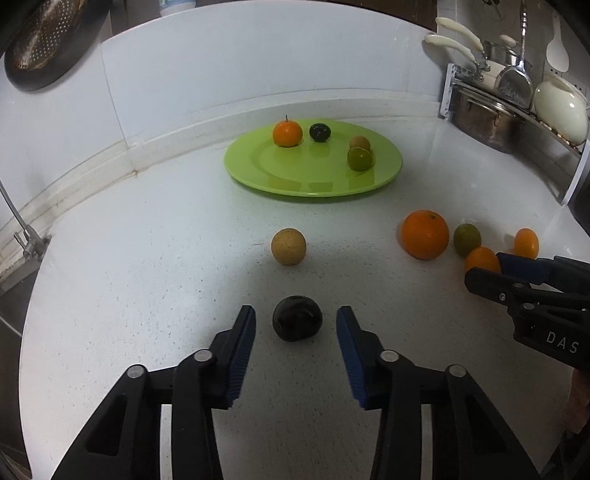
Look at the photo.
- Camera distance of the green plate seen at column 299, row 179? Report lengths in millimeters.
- 243 millimeters from the camera.
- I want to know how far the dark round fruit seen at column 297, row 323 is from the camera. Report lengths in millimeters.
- It's about 120 millimeters away.
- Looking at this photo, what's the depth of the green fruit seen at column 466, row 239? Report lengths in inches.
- The depth is 6.2 inches.
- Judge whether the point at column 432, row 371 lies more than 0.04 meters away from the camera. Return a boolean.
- true
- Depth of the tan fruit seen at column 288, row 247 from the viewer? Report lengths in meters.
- Looks like 0.160 meters.
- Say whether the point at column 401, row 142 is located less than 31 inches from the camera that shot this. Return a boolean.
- true
